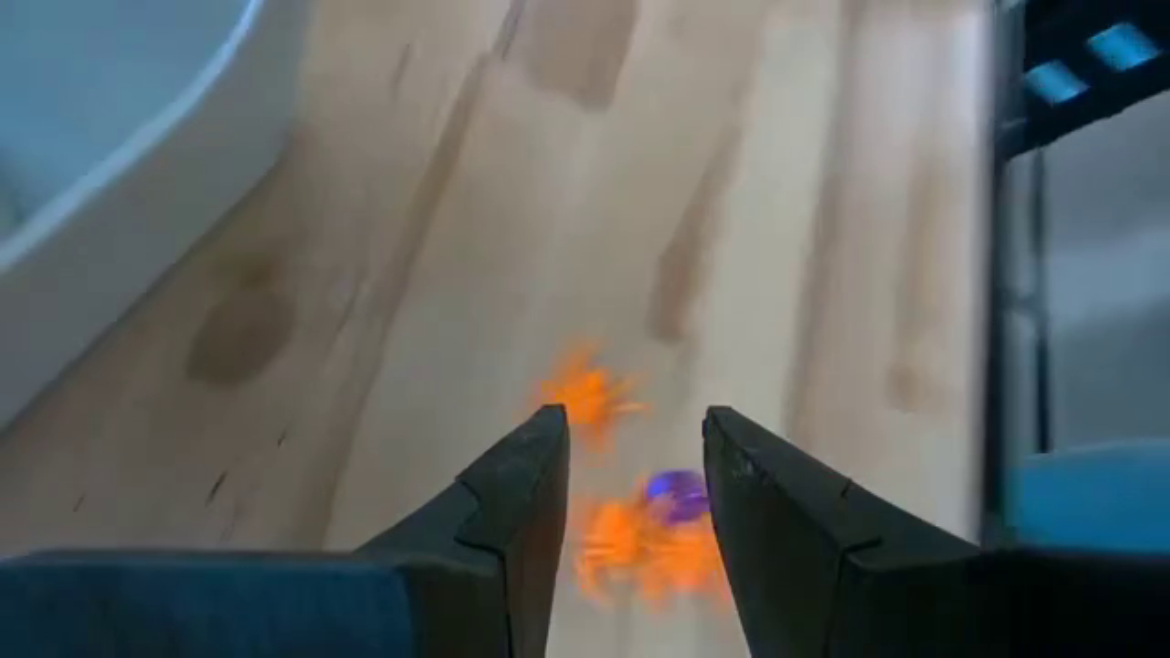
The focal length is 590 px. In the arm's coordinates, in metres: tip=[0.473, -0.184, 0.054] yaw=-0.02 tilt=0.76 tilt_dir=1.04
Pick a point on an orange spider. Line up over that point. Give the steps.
Orange spider: pixel (587, 390)
Going straight down, the gripper lands at: (536, 461)
Error right in the image: about 0.015 m
Error up in the image: about 0.020 m
Image right, in the arm's axes = (cos(yaw), sin(yaw)) = (cos(-0.02), sin(-0.02)) = (1.000, -0.020)
Image up, in the arm's axes = (-sin(yaw), cos(yaw)) = (0.020, 1.000)
Move = error right * image right + error up * image up = 0.015 * (1.000, -0.020) + 0.020 * (0.020, 1.000) = (0.015, 0.020) m
Target = tip + move = (0.473, -0.184) + (0.015, 0.020) = (0.488, -0.164) m
Distance to move = sqrt(0.015^2 + 0.020^2) = 0.025 m
Lined up before moving (within 0.02 m)? 0.025 >= 0.02, so no
